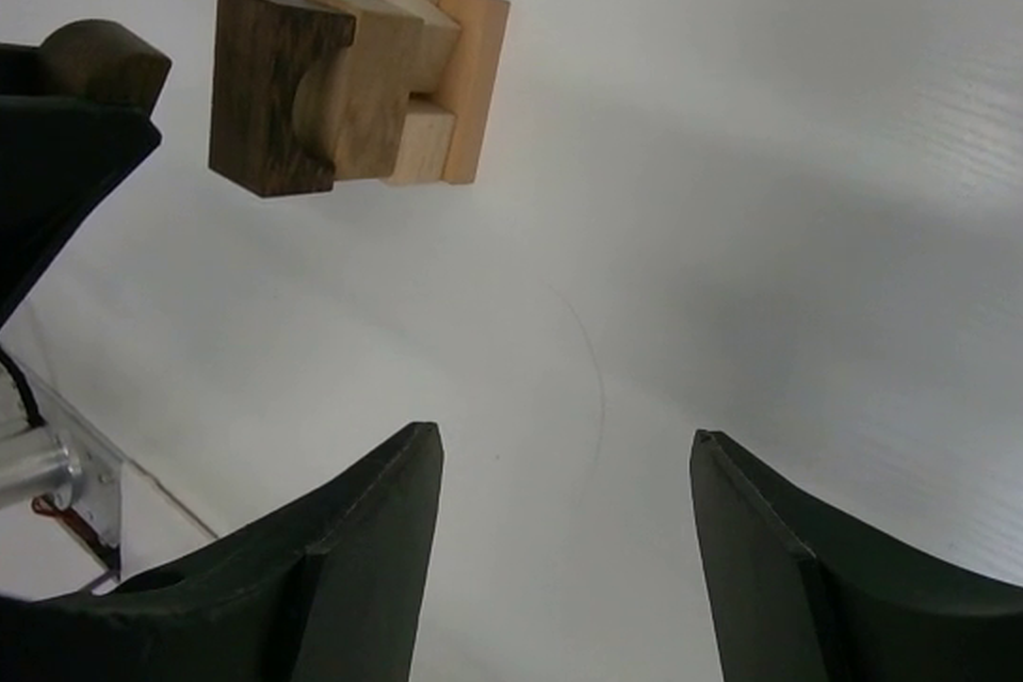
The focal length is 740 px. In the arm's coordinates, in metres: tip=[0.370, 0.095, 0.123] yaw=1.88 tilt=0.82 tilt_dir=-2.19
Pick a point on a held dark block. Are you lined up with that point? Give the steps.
Held dark block: pixel (110, 61)
Going straight down, the gripper lands at: (771, 324)
Offset right in the picture ≈ -0.134 m
Offset up in the picture ≈ 0.082 m
Picture right, in the arm's axes = (cos(yaw), sin(yaw)) = (cos(1.88), sin(1.88)) = (-0.304, 0.953)
Picture up, in the arm's axes = (-sin(yaw), cos(yaw)) = (-0.953, -0.304)
Move = offset right × picture right + offset up × picture up = -0.134 × (-0.304, 0.953) + 0.082 × (-0.953, -0.304) = (-0.037, -0.153) m
Target = tip + move = (0.370, 0.095) + (-0.037, -0.153) = (0.333, -0.058) m
Length of the move = √((-0.037)² + (-0.153)²) = 0.157 m
Lined up (within 0.02 m)? 0.157 ≥ 0.02, so no
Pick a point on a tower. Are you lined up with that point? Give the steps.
Tower: pixel (362, 81)
Going straight down, the gripper lands at: (771, 324)
Offset right in the picture ≈ -0.124 m
Offset up in the picture ≈ 0.083 m
Picture right, in the arm's axes = (cos(yaw), sin(yaw)) = (cos(1.88), sin(1.88)) = (-0.304, 0.953)
Picture up, in the arm's axes = (-sin(yaw), cos(yaw)) = (-0.953, -0.304)
Move = offset right × picture right + offset up × picture up = -0.124 × (-0.304, 0.953) + 0.083 × (-0.953, -0.304) = (-0.041, -0.143) m
Target = tip + move = (0.370, 0.095) + (-0.041, -0.143) = (0.329, -0.048) m
Length of the move = √((-0.041)² + (-0.143)²) = 0.149 m
Lined up (within 0.02 m)? 0.149 ≥ 0.02, so no
